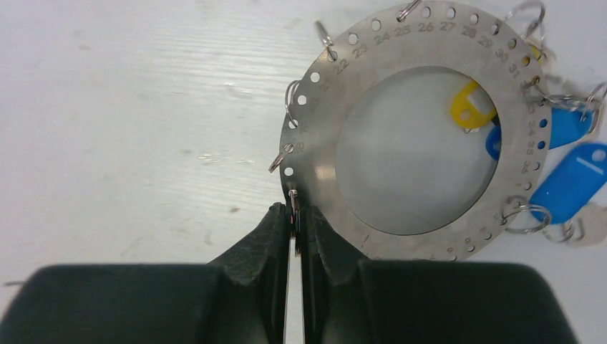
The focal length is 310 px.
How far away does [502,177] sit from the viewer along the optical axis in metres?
0.155

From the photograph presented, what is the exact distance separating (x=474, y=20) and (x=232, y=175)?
0.484 ft

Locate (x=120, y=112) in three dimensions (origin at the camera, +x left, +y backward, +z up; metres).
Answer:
(0.111, -0.190, 0.036)

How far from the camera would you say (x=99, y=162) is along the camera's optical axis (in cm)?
20.0

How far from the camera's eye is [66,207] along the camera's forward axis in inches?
8.36

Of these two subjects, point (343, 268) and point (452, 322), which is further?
point (343, 268)

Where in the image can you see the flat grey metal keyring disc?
(401,43)

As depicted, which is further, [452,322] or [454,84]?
[454,84]

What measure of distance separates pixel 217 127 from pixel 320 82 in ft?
0.243

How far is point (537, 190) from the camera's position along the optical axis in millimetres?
159

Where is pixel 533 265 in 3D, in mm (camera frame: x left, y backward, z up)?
(-136, -180, -55)

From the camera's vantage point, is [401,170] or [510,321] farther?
[401,170]

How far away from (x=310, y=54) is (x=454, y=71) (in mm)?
73

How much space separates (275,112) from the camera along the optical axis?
0.584 ft

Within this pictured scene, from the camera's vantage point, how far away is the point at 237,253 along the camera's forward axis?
0.083m

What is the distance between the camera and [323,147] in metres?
0.148

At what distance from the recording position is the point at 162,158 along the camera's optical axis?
0.194m
